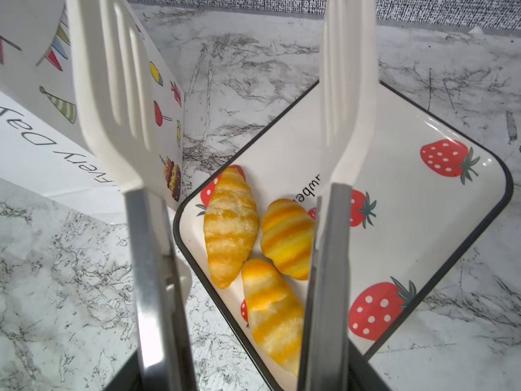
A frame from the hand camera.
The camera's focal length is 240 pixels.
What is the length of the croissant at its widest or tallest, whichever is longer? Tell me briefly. Looks like 14.0 centimetres.
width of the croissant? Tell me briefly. 6.6 centimetres wide.
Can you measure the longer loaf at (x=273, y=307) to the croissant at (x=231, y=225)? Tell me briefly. Around 9.3 centimetres, point to point.
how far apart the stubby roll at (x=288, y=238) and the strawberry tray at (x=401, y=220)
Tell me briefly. Around 14.6 centimetres.
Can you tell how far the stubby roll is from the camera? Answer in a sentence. Its depth is about 26.1 centimetres.
